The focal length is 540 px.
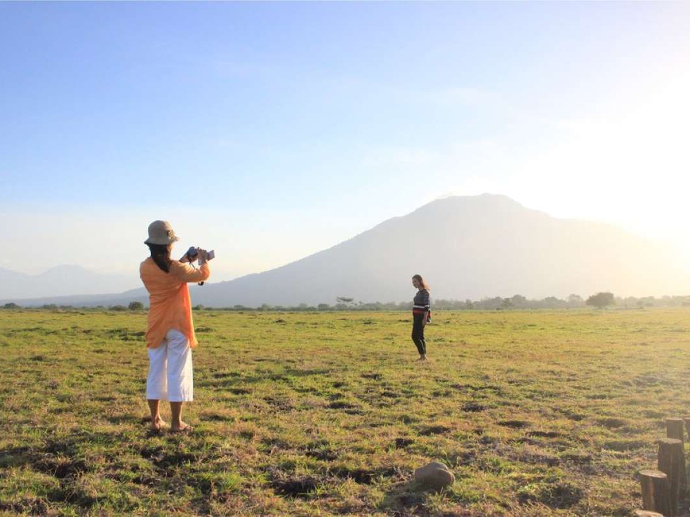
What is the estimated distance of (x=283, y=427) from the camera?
7.48m

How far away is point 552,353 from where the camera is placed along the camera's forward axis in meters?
16.6

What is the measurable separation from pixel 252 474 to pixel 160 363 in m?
2.06

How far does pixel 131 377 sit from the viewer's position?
11.6m

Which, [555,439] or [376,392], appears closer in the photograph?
[555,439]

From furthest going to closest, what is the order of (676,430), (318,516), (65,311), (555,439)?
(65,311) > (555,439) > (676,430) > (318,516)

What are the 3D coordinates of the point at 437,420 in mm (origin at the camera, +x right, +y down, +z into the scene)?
(1350, 2385, 8011)

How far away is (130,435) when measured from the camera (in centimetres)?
678

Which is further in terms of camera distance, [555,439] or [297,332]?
[297,332]

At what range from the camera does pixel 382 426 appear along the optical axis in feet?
25.2

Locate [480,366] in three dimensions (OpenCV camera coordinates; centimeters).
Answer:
(337, 268, 1355)

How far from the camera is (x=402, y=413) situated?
8395 mm

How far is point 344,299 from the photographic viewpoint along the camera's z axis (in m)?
74.7

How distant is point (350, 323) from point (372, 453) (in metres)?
24.1

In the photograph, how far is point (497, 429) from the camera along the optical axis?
7577 millimetres

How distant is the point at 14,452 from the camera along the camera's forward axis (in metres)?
6.21

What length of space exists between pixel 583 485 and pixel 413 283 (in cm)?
931

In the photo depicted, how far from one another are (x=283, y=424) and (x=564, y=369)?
8215 millimetres

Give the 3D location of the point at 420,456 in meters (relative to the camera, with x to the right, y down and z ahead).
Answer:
(0.87, 2.31, 6.34)

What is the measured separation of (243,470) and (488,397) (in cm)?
536

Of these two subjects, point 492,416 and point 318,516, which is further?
point 492,416

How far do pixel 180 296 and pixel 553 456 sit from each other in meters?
4.94

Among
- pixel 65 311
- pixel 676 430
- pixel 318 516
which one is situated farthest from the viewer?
pixel 65 311
